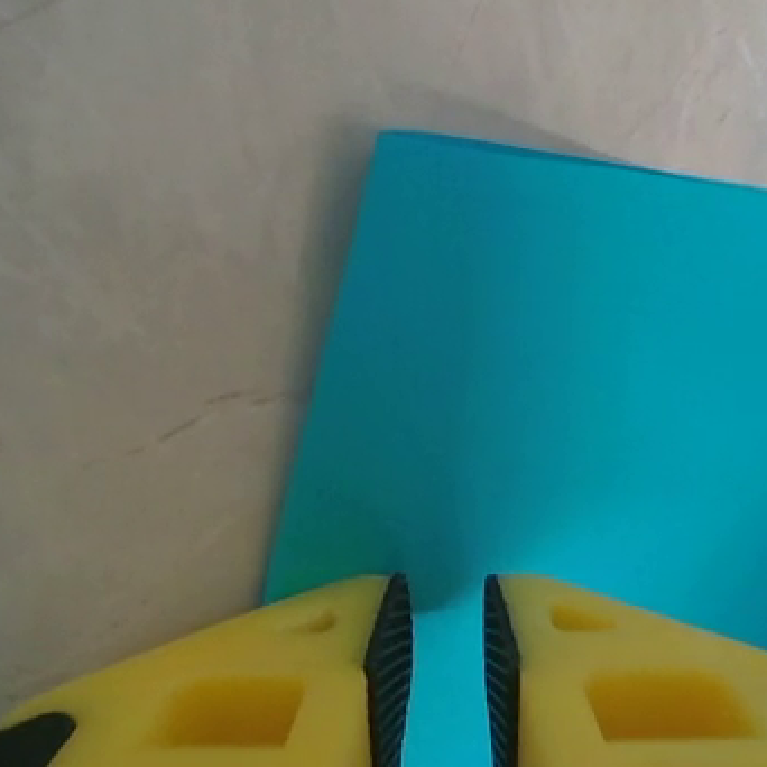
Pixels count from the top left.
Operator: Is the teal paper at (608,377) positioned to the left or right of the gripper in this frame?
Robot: right
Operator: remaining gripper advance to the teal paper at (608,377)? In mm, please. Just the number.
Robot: 16
